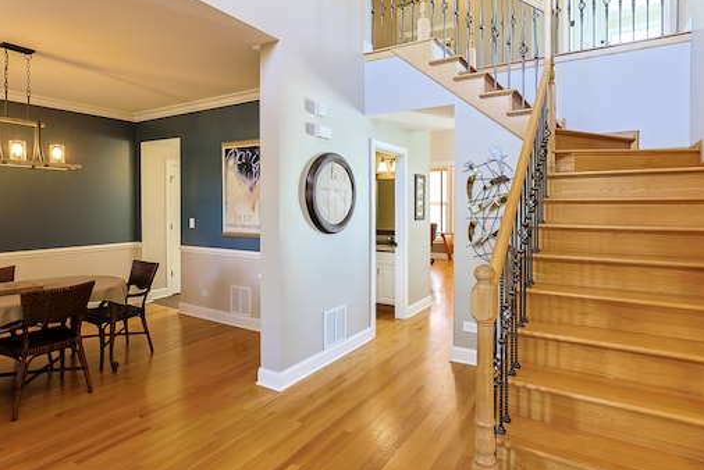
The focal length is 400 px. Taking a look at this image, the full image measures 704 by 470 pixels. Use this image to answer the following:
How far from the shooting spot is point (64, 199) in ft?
17.0

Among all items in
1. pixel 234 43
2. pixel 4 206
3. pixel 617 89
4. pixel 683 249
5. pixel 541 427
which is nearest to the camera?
pixel 541 427

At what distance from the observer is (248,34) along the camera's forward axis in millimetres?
2930

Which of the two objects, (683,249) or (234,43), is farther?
(234,43)

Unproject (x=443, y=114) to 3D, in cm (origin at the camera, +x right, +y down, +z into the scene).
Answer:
(93, -123, 399)

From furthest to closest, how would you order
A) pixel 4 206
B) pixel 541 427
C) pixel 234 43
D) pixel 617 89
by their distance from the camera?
pixel 4 206, pixel 617 89, pixel 234 43, pixel 541 427

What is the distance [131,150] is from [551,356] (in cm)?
586

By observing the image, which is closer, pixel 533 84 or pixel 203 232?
pixel 533 84

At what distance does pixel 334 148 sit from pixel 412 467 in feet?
8.44

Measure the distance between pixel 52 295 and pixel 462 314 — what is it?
3.18 m

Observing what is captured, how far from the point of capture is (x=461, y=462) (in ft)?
7.37

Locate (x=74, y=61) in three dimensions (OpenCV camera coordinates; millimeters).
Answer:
(-2409, -1520, 3617)

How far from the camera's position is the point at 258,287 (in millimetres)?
4728

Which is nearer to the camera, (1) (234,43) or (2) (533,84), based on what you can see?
(1) (234,43)

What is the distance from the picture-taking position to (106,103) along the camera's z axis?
16.9 feet

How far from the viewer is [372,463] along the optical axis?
2281 mm

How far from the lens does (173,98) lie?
4873 millimetres

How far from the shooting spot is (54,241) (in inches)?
202

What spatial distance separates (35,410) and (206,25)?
288 centimetres

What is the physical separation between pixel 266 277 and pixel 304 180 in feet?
2.75

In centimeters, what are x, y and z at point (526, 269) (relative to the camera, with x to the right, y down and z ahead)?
(108, 21, 245)

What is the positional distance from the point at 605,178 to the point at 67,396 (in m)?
4.25

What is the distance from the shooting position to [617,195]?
280 centimetres
